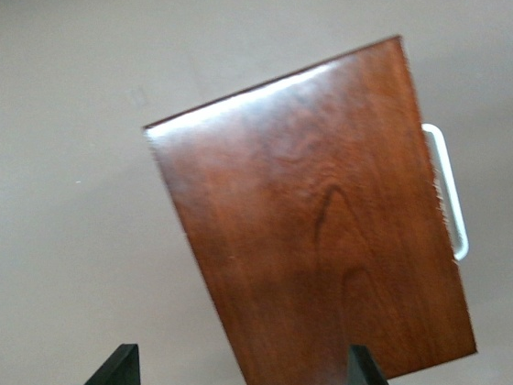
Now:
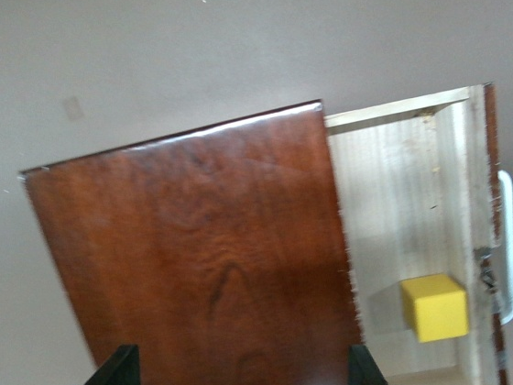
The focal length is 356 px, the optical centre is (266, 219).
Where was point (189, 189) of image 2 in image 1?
[294, 123]
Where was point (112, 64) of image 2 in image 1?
[172, 53]
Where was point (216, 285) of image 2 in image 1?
[320, 208]
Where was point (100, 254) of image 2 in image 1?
[216, 193]
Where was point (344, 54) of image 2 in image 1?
[379, 22]
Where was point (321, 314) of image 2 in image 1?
[413, 224]
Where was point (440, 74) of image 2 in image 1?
[464, 30]
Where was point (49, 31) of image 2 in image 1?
[114, 30]
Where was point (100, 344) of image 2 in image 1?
[217, 279]
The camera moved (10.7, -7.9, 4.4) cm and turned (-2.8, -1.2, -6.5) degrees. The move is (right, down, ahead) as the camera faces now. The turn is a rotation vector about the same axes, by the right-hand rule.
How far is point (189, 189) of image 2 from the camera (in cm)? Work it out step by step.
In image 1: (294, 123)
Lens distortion: small
With the camera's turn undone = (294, 123) rotated by (2.8, 1.2, 6.5) degrees = (314, 108)
Shift in x = 314 - 189 = 125 px
Pixels from centre = 314 - 266 = 48 px
Depth = (focal length × move right - pixels from centre × move ahead) / shift = (356 × 10.7 - 48 × 4.4) / 125 = (3809.2 - 211.2) / 125 = 3598 / 125 = 28.8 cm
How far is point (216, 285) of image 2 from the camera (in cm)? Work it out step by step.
In image 1: (320, 208)
Lens distortion: small
With the camera's turn undone = (320, 208) rotated by (2.8, 1.2, 6.5) degrees = (330, 197)
Shift in x = 330 - 216 = 114 px
Pixels from centre = 330 - 266 = 64 px
Depth = (focal length × move right - pixels from centre × move ahead) / shift = (356 × 10.7 - 64 × 4.4) / 114 = (3809.2 - 281.6) / 114 = 3527.6 / 114 = 30.9 cm
